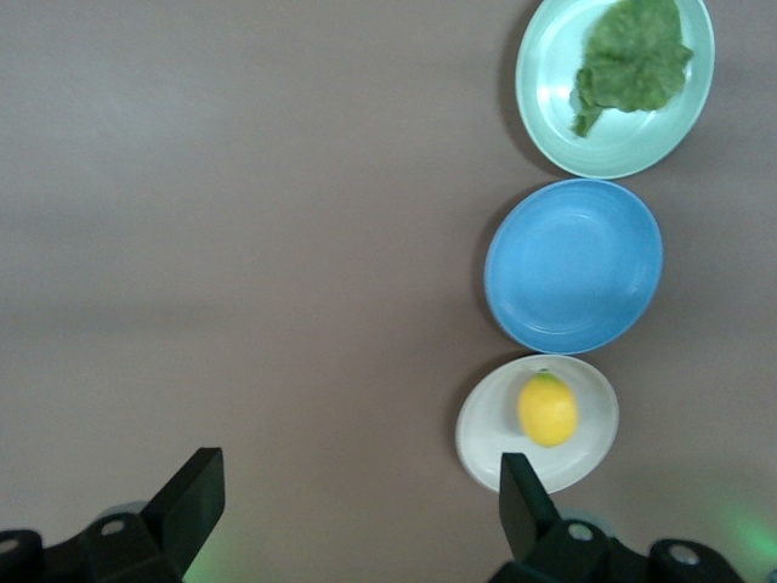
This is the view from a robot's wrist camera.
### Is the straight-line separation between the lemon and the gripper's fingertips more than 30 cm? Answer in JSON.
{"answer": true}

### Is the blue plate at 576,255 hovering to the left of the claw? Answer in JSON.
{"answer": false}

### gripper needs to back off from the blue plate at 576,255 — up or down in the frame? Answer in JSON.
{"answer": "down"}

